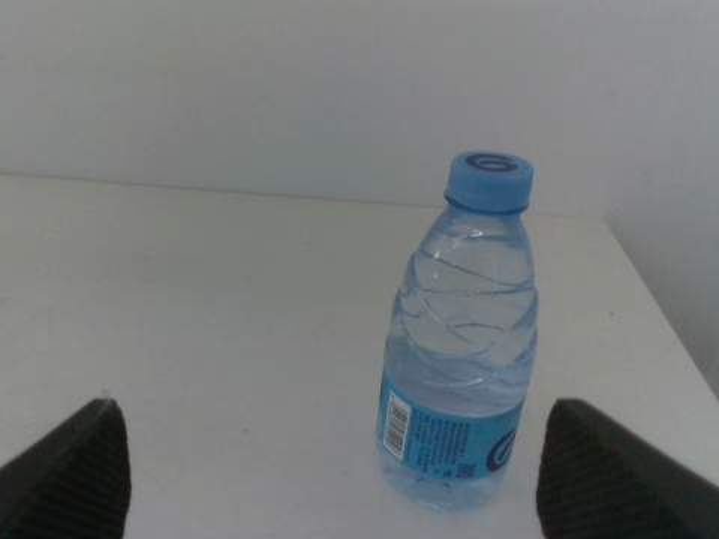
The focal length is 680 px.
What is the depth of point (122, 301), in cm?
45.7
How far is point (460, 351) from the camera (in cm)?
26.7
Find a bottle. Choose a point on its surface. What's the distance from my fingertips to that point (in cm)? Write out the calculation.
Where the fingertips would meet: at (337, 449), depth ≈ 11.9 cm
Bottle: at (460, 339), depth ≈ 26.6 cm
Ahead = object depth − fingertip depth = 26.6 − 11.9 = 14.7 cm
Right of the fingertips ≈ 5.7 cm
Down from the fingertips ≈ -0.4 cm
Total distance = √(ahead² + right² + down²) = √(14.7² + 5.7² + (-0.4)²) = 15.8 cm
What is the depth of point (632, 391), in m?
0.396
